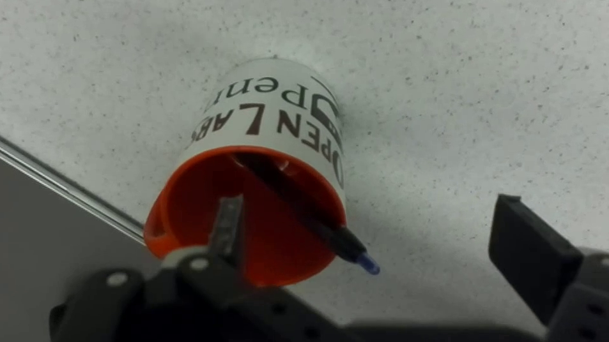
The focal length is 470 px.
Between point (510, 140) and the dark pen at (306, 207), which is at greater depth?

point (510, 140)

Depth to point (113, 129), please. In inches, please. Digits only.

12.0

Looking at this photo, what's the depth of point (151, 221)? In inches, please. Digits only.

10.5

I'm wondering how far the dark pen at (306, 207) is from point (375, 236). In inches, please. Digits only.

5.2

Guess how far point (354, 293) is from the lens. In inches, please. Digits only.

15.0

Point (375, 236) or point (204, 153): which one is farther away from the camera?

point (375, 236)

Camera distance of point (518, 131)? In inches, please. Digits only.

11.3

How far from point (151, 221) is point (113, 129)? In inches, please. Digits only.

3.1

